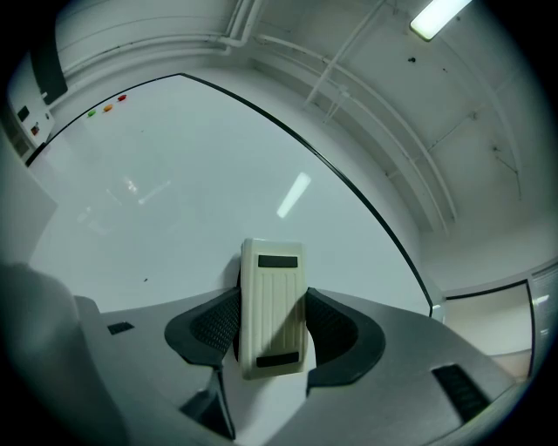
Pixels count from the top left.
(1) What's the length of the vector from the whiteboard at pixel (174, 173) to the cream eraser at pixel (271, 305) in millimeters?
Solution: 174
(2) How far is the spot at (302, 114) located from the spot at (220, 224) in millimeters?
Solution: 1487
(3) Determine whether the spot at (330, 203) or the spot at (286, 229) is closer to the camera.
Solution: spot at (286, 229)
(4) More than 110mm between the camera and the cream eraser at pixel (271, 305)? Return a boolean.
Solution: False
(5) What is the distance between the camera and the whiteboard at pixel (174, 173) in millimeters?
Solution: 131
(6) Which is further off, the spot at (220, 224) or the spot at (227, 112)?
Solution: spot at (227, 112)
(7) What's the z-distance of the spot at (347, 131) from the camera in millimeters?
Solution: 1409
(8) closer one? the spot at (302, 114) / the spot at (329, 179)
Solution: spot at (329, 179)
